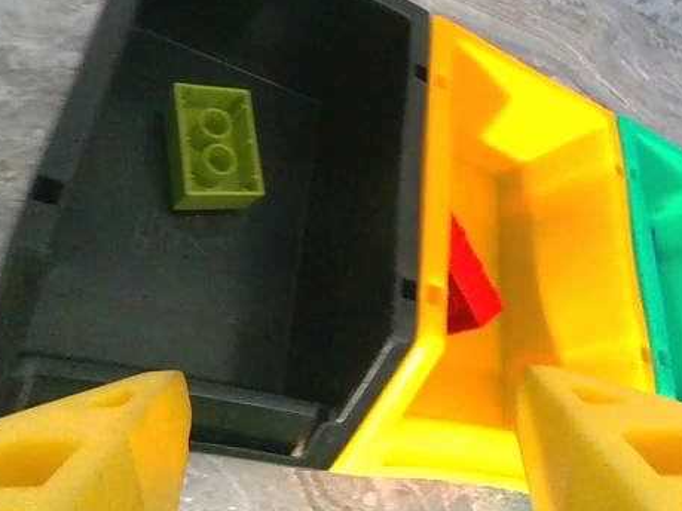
(1) Panning a tight window horizontally from the lime brick at (213, 146) toward the red brick at (468, 293): is that a pan to the right or left?
Solution: right
(2) Starting at the middle of the photo, does the path to the lime brick at (213, 146) head away from or towards the right border?
Solution: away from
